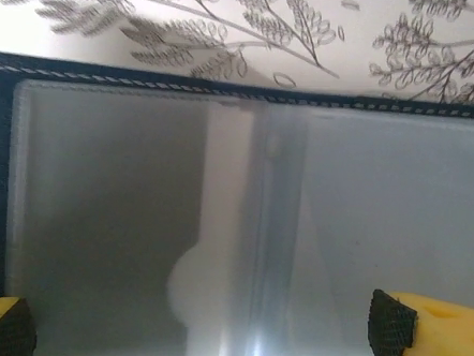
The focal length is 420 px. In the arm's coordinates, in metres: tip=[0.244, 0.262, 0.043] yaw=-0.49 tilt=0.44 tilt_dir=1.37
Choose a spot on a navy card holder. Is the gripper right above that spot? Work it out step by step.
Navy card holder: at (172, 188)
Going straight down, the gripper lands at: (213, 275)
Error right in the picture ≈ -0.011 m
Error up in the picture ≈ 0.026 m
Picture right, in the arm's axes = (cos(yaw), sin(yaw)) = (cos(-0.49), sin(-0.49)) = (0.882, -0.471)
Picture up, in the arm's axes = (-sin(yaw), cos(yaw)) = (0.471, 0.882)
Move = error right · picture right + error up · picture up = -0.011 · (0.882, -0.471) + 0.026 · (0.471, 0.882) = (0.003, 0.028) m
Target = tip + move = (0.244, 0.262) + (0.003, 0.028) = (0.247, 0.290) m
Length of the move = √(0.003² + 0.028²) = 0.028 m
Lined up (within 0.02 m)? 0.028 ≥ 0.02, so no
